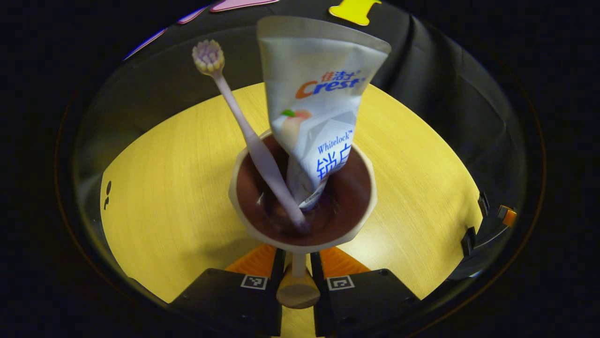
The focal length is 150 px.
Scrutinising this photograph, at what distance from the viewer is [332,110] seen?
0.173ft

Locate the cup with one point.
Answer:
[337, 213]

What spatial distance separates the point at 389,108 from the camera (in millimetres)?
321

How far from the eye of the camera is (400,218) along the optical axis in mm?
182

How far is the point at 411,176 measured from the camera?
0.718ft

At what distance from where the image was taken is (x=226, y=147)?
22.8cm

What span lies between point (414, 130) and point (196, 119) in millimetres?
532

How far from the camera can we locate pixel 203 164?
209 millimetres

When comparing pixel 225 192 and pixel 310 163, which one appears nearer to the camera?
pixel 310 163

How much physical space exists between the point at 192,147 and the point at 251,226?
25.4 cm

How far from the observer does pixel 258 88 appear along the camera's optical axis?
32.6 centimetres

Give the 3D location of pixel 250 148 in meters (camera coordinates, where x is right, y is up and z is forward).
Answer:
(-0.027, 0.016, 0.079)

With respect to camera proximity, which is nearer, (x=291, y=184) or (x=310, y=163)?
(x=310, y=163)

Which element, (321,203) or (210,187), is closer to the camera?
(321,203)

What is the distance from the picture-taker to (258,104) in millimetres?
288

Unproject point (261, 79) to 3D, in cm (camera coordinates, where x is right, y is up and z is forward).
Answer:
(-10.7, 29.4, 32.7)

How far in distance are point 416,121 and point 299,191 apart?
1.443ft

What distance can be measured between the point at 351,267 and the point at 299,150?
0.091m
